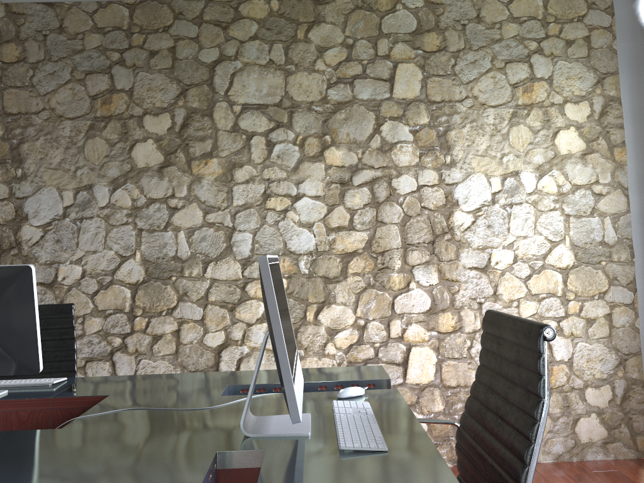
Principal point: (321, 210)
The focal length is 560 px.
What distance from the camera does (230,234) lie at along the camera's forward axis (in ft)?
10.6

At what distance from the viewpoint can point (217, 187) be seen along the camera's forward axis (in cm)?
325

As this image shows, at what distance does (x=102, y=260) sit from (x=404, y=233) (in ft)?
5.76

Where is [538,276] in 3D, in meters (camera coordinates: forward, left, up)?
(3.25, -1.26, -0.39)

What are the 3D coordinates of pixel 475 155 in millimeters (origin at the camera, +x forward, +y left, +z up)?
(3300, -911, 324)

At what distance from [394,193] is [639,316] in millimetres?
1611

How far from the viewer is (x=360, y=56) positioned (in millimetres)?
3344

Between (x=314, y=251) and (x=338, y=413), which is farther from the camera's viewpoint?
(x=314, y=251)

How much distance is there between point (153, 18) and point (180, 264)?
58.1 inches

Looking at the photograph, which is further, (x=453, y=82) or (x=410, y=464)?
(x=453, y=82)

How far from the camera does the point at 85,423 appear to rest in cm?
167

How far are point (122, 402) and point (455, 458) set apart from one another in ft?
6.70

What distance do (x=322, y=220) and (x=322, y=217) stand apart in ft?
0.05

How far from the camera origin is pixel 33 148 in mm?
3247

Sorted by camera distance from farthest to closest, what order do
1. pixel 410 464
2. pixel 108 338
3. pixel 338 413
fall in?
1. pixel 108 338
2. pixel 338 413
3. pixel 410 464

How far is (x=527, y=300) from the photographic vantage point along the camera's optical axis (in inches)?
127

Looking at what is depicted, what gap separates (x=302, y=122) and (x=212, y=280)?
1.06m

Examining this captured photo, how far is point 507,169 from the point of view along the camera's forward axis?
331cm

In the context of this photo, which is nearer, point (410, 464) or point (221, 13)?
point (410, 464)

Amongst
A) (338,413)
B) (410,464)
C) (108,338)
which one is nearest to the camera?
(410,464)

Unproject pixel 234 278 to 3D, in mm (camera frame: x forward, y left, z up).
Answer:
(3218, 503, -396)

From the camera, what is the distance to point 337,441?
1.44m

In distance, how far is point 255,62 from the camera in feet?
10.9
